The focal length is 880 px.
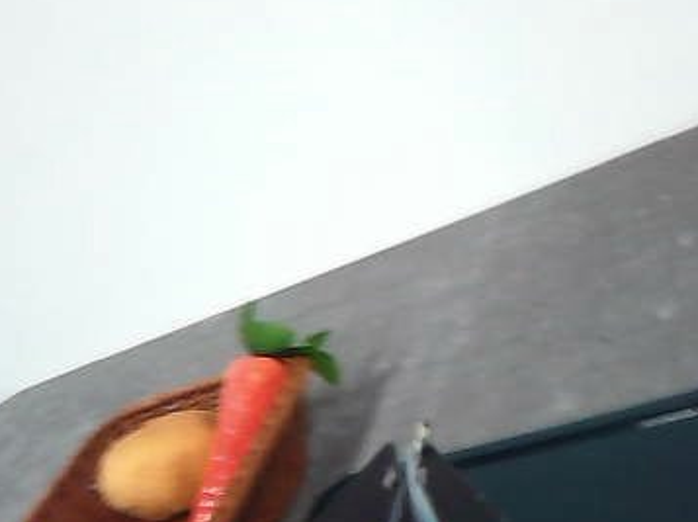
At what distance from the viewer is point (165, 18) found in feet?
2.615

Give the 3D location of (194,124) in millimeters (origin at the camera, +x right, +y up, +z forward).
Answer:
(-143, 127, 839)

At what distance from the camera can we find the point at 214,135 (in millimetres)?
839

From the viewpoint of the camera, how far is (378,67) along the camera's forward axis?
765mm

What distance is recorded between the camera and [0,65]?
0.864 meters

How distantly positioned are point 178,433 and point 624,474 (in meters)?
0.283

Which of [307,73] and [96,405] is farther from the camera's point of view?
[96,405]

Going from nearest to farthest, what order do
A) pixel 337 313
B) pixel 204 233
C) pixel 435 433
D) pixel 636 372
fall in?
pixel 636 372 < pixel 435 433 < pixel 337 313 < pixel 204 233

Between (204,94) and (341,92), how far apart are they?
0.130 m

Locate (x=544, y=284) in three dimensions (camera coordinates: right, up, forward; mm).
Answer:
(140, -17, 622)

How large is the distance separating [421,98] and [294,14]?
128mm

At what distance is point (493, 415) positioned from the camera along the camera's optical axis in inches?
20.23

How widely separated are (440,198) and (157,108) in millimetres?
277

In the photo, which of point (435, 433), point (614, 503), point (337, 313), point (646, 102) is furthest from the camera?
point (337, 313)

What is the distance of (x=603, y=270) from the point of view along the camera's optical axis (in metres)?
0.594

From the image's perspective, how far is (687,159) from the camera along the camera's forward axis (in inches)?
26.60

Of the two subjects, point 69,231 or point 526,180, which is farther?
point 69,231

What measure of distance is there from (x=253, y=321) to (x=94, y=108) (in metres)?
0.367

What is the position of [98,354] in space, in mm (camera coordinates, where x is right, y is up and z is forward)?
(-281, -106, 1011)

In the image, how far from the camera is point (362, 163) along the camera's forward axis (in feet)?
2.669

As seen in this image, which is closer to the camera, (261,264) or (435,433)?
(435,433)

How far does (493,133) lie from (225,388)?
0.348 metres

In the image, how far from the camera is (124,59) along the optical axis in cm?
82.7
